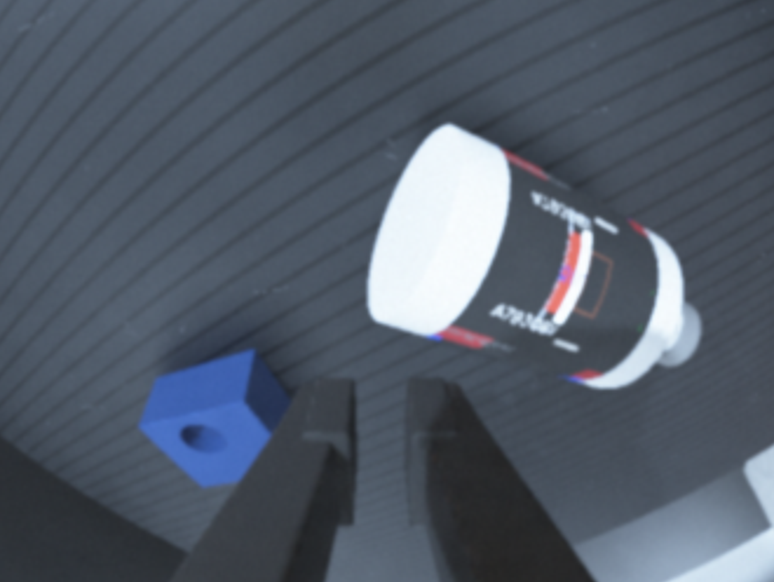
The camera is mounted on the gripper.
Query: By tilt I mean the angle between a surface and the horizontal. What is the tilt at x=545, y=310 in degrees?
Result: 6°
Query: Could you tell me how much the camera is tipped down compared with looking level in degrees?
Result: 54°
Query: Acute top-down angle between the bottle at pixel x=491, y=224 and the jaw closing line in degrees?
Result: 24°
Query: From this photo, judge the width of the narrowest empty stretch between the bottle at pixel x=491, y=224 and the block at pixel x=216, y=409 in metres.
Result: 0.076 m
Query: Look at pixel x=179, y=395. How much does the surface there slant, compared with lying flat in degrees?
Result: 90°
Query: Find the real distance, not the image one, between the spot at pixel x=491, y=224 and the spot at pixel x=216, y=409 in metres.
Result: 0.145 m
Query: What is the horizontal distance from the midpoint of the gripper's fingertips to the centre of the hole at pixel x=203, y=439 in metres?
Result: 0.131 m
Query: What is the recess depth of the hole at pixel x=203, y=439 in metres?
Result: 0.010 m
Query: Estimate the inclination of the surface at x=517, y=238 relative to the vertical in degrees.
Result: 55°
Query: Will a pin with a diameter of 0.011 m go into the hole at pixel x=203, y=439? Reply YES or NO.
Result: YES
